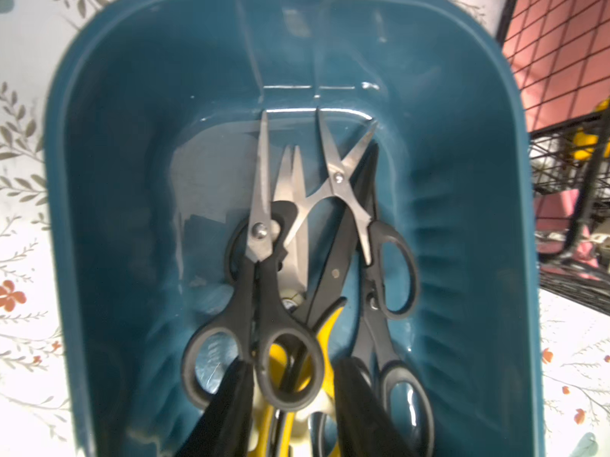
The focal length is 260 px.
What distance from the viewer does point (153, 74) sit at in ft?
0.314

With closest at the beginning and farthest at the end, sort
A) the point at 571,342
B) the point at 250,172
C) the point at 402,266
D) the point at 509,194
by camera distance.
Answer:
the point at 509,194 < the point at 250,172 < the point at 402,266 < the point at 571,342

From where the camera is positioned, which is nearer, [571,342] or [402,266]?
[402,266]

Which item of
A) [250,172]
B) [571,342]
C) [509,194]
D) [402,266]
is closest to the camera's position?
[509,194]

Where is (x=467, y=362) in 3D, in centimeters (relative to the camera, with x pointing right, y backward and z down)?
(8.4, -13.8, 6.5)

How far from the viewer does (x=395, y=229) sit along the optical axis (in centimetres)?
16.1

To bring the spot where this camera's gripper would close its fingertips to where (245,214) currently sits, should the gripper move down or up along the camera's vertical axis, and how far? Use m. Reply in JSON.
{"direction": "up", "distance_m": 0.057}

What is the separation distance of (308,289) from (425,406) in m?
0.098

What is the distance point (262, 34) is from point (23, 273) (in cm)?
15.5

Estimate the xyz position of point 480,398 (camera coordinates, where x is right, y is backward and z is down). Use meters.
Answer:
(0.087, -0.133, 0.079)

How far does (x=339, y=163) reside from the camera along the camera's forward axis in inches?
5.68

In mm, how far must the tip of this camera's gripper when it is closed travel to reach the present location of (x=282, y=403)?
22

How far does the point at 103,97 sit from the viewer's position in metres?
0.079

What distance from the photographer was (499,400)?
0.125 m

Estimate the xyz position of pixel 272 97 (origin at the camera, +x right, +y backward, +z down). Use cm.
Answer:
(-1.8, -14.1, -6.8)

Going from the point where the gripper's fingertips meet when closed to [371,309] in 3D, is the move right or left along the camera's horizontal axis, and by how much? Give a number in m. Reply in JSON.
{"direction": "right", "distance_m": 0.045}

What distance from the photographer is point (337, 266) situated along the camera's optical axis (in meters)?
0.140

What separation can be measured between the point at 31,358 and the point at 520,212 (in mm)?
233

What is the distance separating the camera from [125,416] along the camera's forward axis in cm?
8.6

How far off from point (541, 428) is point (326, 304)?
0.098 metres

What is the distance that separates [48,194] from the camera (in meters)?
0.066

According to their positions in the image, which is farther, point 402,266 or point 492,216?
point 402,266

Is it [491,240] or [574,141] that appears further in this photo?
[574,141]

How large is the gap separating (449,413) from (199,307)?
0.152m

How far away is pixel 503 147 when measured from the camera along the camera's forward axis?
11.0 centimetres

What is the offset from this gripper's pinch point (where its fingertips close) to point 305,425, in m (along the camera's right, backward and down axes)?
(0.006, -0.039, 0.046)

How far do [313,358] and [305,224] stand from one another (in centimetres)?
6.4
